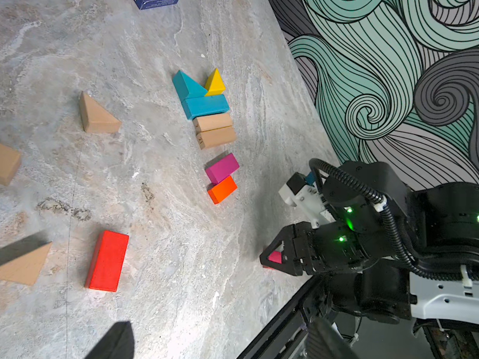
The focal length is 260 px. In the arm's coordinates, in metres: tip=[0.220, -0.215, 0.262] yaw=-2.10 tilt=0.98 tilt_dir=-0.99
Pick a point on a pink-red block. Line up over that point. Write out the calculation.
Pink-red block: at (224, 167)
Where the gripper would land: (94, 304)
Gap right in the image ≈ 0.169 m
Gap up in the image ≈ 0.191 m
Image right, in the arm's axes = (cos(yaw), sin(yaw)) = (cos(-2.10), sin(-2.10)) = (-0.505, -0.863)
Image up, in the arm's axes = (-sin(yaw), cos(yaw)) = (0.863, -0.505)
Move = gap right × image right + gap up × image up = 0.169 × (-0.505, -0.863) + 0.191 × (0.863, -0.505) = (0.079, -0.242) m
New position = tip + move = (0.220, -0.215) + (0.079, -0.242) = (0.299, -0.457) m
Distance to move = √(0.079² + (-0.242)²) = 0.255 m
Lined up before the move (within 0.02 m)? 0.255 ≥ 0.02, so no
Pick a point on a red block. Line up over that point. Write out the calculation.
Red block: at (103, 279)
Where the gripper would land: (94, 304)
Gap right in the image ≈ 0.000 m
Gap up in the image ≈ 0.024 m
Image right, in the arm's axes = (cos(yaw), sin(yaw)) = (cos(-2.10), sin(-2.10)) = (-0.505, -0.863)
Image up, in the arm's axes = (-sin(yaw), cos(yaw)) = (0.863, -0.505)
Move = gap right × image right + gap up × image up = 0.000 × (-0.505, -0.863) + 0.024 × (0.863, -0.505) = (0.021, -0.012) m
New position = tip + move = (0.220, -0.215) + (0.021, -0.012) = (0.241, -0.227) m
Distance to move = √(0.021² + (-0.012)²) = 0.024 m
Lined up before the move (within 0.02 m)? 0.024 ≥ 0.02, so no
